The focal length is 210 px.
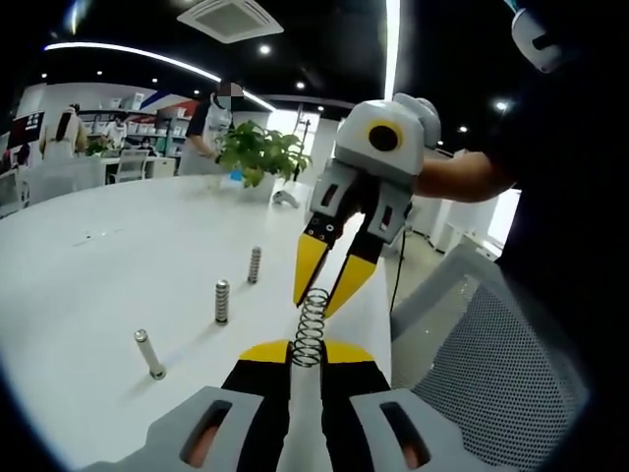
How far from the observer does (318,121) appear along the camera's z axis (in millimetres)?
4792

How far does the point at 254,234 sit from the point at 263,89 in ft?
18.14

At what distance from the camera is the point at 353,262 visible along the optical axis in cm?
13.9

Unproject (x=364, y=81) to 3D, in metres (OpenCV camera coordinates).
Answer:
(1.012, -3.124, 3.021)

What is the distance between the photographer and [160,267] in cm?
26.5

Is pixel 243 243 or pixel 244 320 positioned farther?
pixel 243 243

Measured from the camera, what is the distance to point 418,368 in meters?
0.23

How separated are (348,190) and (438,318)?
0.806 feet

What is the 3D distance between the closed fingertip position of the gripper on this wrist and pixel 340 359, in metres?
0.03

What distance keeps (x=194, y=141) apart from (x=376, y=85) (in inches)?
145.16

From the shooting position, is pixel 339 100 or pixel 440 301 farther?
pixel 339 100

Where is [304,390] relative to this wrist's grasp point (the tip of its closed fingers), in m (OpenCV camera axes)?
(-0.011, 0.081, 0.045)

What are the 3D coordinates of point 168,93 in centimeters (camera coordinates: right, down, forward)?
(-329.5, -343.1, 296.7)

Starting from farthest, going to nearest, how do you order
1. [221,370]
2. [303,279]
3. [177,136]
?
1. [177,136]
2. [221,370]
3. [303,279]

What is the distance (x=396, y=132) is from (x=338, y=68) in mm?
4106

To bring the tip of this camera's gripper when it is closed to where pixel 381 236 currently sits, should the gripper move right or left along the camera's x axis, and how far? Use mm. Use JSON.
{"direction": "right", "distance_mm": 49}

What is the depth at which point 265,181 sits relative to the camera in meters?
0.81

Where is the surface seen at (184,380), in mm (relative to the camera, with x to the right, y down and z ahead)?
(-115, 124, 130)

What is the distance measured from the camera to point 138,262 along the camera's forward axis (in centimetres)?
25.5

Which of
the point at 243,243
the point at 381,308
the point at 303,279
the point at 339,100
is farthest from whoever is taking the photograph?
the point at 339,100

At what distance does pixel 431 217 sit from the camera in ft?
15.87

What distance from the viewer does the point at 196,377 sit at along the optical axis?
0.14 metres

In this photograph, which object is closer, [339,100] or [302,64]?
[302,64]

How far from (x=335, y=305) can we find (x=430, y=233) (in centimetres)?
575.2

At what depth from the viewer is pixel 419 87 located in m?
2.43

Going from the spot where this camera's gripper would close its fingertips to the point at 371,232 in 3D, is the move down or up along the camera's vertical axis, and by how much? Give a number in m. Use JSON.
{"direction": "up", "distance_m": 0.066}

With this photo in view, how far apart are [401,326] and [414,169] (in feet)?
0.88
